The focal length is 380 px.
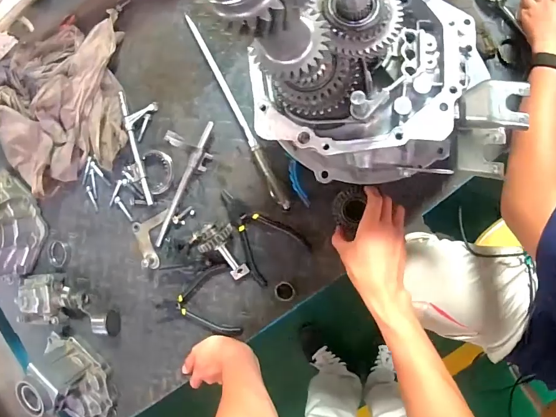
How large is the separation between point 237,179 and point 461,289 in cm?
39.2

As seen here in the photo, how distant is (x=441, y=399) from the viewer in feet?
1.270

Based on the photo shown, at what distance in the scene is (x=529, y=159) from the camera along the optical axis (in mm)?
410

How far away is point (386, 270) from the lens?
47.6 centimetres

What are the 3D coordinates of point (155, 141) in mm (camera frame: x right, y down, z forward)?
(-214, -118, 639)

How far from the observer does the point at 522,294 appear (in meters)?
0.589

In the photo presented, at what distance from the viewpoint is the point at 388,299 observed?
1.518 feet

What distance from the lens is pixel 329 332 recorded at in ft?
4.106

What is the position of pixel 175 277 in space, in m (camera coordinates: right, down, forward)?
(-0.180, 0.118, 0.645)

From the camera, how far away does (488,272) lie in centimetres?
55.4

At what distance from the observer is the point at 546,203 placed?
15.04 inches

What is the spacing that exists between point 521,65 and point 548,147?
0.227m

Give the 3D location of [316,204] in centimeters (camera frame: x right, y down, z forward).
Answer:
(6.1, -0.6, 60.3)

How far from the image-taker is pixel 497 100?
0.325 metres
